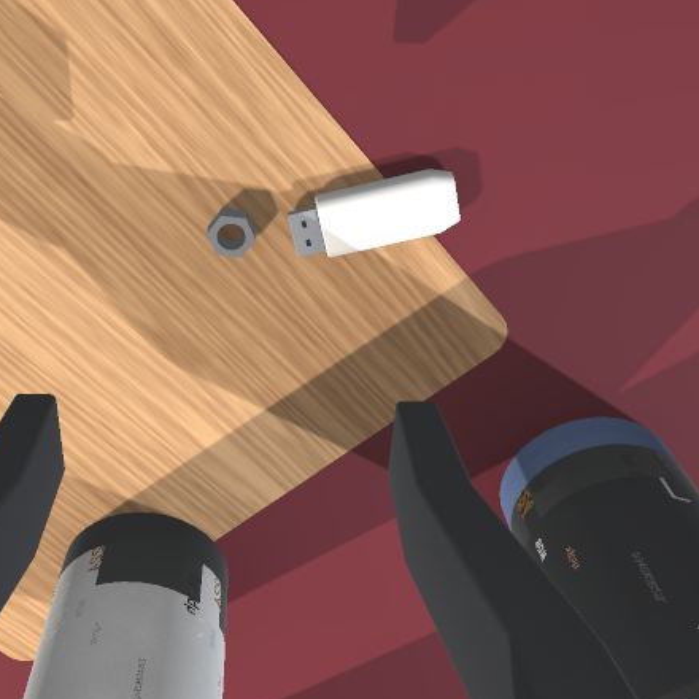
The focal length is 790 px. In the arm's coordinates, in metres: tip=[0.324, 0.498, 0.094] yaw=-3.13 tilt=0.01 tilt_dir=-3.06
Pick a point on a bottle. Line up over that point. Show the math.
Bottle: pixel (660, 580)
Spot straight below the gripper: (236, 273)
Offset right in the image ≈ 0.116 m
Offset up in the image ≈ -0.056 m
Image right, in the arm's axes = (cos(yaw), sin(yaw)) = (cos(-3.13), sin(-3.13)) = (-1.000, -0.012)
Image up, in the arm's axes = (-sin(yaw), cos(yaw)) = (0.012, -1.000)
Move = offset right * image right + offset up * image up = 0.116 * (-1.000, -0.012) + (-0.056) * (0.012, -1.000) = (-0.117, 0.055) m
New position = tip + move = (0.324, 0.498) + (-0.117, 0.055) = (0.207, 0.553) m
Distance to move = sqrt((-0.117)^2 + 0.055^2) = 0.129 m
Lined up before the move (within 0.02 m)? 0.129 >= 0.02, so no
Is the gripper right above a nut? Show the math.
Nut: pixel (227, 245)
Spot straight below the gripper: (236, 273)
Offset right in the image ≈ -0.003 m
Offset up in the image ≈ 0.011 m
Image right, in the arm's axes = (cos(yaw), sin(yaw)) = (cos(-3.13), sin(-3.13)) = (-1.000, -0.012)
Image up, in the arm's axes = (-sin(yaw), cos(yaw)) = (0.012, -1.000)
Move = offset right * image right + offset up * image up = -0.003 * (-1.000, -0.012) + 0.011 * (0.012, -1.000) = (0.003, -0.011) m
New position = tip + move = (0.324, 0.498) + (0.003, -0.011) = (0.327, 0.487) m
Distance to move = sqrt(0.003^2 + (-0.011)^2) = 0.011 m
Lined up (within 0.02 m)? 0.011 < 0.02, so yes
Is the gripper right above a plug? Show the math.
Plug: pixel (377, 213)
Spot straight below the gripper: (236, 273)
Offset right in the image ≈ 0.041 m
Offset up in the image ≈ 0.024 m
Image right, in the arm's axes = (cos(yaw), sin(yaw)) = (cos(-3.13), sin(-3.13)) = (-1.000, -0.012)
Image up, in the arm's axes = (-sin(yaw), cos(yaw)) = (0.012, -1.000)
Move = offset right * image right + offset up * image up = 0.041 * (-1.000, -0.012) + 0.024 * (0.012, -1.000) = (-0.041, -0.024) m
New position = tip + move = (0.324, 0.498) + (-0.041, -0.024) = (0.283, 0.474) m
Distance to move = sqrt((-0.041)^2 + (-0.024)^2) = 0.048 m
Lined up (within 0.02 m)? 0.048 >= 0.02, so no
